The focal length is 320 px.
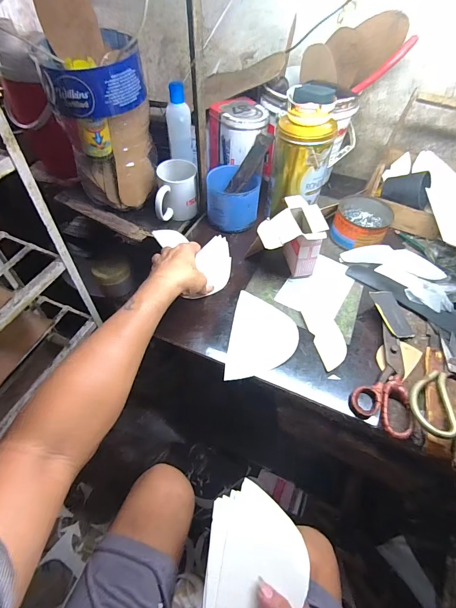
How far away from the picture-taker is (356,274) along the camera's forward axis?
570 millimetres

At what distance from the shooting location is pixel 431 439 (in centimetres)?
38.7

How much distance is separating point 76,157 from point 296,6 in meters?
0.540

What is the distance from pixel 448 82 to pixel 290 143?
1.224 ft

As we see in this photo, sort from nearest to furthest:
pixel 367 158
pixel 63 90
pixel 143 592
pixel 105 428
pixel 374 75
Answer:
pixel 105 428, pixel 143 592, pixel 63 90, pixel 374 75, pixel 367 158

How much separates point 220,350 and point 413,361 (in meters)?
0.286

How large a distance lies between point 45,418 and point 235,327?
0.905 feet

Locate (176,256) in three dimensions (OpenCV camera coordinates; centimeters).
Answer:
(-7.2, -6.7, 44.7)

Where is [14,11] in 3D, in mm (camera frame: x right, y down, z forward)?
(-643, -881, 959)

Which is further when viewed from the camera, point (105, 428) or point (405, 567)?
point (405, 567)

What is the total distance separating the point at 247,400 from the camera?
98.6 centimetres

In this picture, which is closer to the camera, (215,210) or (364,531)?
(215,210)

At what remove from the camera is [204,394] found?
992 millimetres

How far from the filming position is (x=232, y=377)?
435 mm

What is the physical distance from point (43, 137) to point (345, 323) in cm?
77.1

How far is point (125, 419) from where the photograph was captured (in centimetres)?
99.4

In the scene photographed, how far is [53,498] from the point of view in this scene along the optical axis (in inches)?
10.04

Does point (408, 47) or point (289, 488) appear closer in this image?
point (408, 47)

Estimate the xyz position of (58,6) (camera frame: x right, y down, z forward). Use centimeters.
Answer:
(-28.0, -49.1, 52.5)

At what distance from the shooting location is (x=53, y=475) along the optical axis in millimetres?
265

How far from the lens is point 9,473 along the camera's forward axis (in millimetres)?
244

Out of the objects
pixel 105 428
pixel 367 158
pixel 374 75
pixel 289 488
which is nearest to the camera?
pixel 105 428

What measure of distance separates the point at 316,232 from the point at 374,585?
87.2cm
